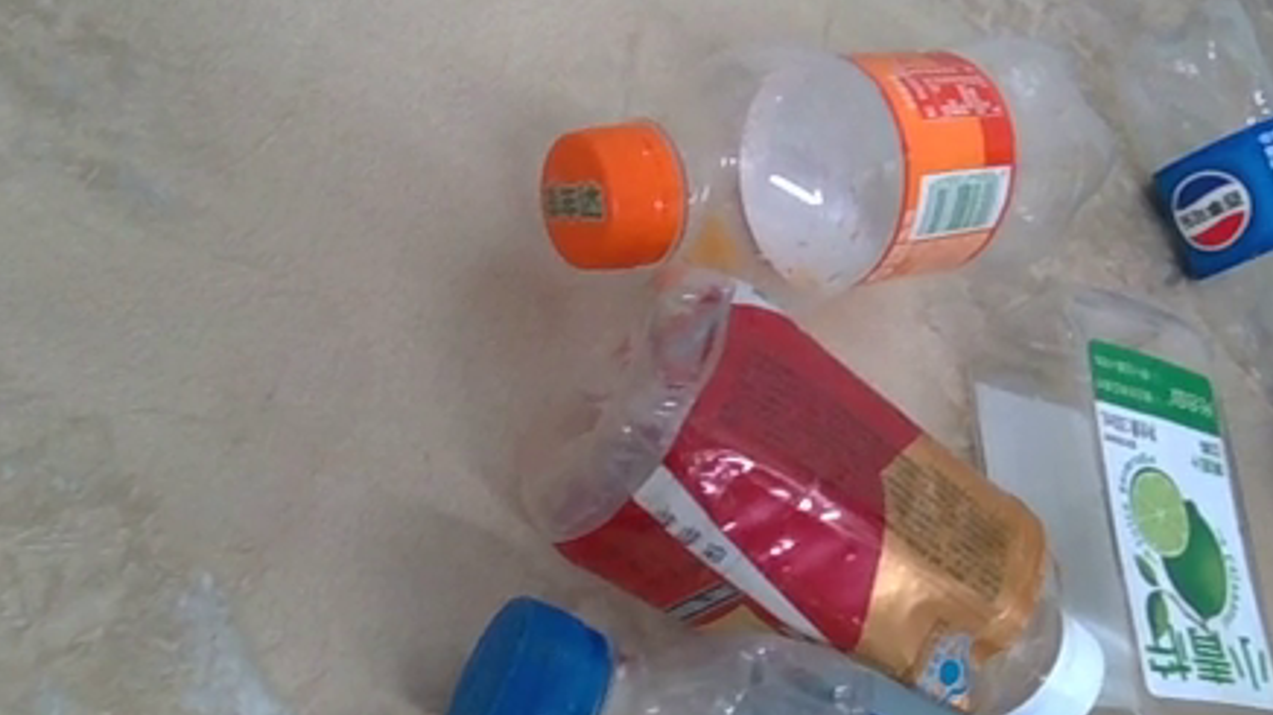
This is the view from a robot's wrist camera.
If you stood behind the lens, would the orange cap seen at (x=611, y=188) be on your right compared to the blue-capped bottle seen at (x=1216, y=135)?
no

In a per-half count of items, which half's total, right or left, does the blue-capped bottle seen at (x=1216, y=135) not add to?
left

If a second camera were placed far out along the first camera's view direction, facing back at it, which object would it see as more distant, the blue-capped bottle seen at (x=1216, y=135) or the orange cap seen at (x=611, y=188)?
the orange cap

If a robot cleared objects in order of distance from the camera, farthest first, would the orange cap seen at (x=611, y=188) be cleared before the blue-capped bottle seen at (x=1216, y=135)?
no

